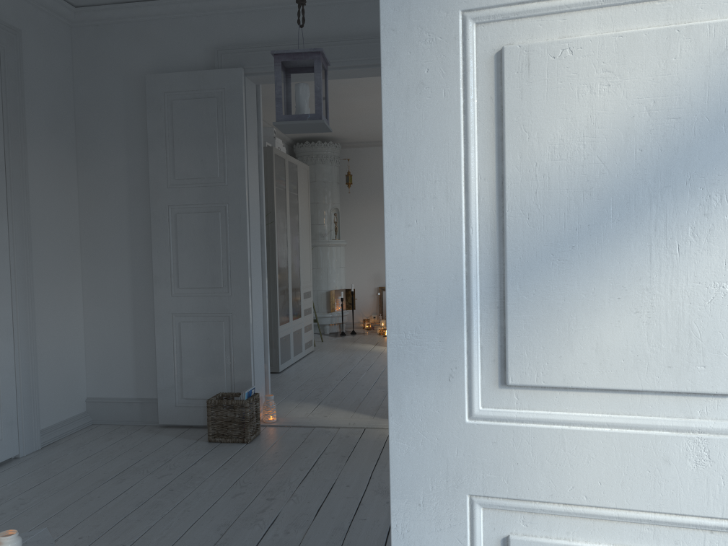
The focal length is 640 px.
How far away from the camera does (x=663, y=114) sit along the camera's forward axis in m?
0.86

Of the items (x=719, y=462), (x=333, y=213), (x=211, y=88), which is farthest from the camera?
(x=333, y=213)

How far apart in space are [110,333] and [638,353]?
13.6 feet

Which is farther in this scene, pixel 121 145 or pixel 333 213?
pixel 333 213

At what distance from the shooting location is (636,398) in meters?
0.89

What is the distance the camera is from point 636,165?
34.4 inches

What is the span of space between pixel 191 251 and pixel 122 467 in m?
1.42

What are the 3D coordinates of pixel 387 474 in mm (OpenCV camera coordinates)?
(123, 1039, 3286)

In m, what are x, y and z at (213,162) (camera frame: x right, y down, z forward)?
(-0.98, -0.72, 4.17)

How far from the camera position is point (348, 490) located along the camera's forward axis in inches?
121

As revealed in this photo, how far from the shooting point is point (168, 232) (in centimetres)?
423

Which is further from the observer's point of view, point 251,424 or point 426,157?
point 251,424

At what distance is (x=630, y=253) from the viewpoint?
880mm

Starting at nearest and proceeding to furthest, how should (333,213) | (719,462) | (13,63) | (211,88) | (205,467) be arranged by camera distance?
(719,462)
(205,467)
(13,63)
(211,88)
(333,213)

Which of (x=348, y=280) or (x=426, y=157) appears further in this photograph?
(x=348, y=280)

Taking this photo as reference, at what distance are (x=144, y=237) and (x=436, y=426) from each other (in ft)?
12.4

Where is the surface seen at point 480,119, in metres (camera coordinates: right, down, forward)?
(0.17, -0.23, 0.94)

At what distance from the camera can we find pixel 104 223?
4390mm

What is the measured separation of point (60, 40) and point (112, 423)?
8.51 feet

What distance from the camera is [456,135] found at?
3.11 feet

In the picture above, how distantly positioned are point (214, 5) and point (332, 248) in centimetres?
522

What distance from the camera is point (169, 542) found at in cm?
255

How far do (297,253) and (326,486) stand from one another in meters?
3.74
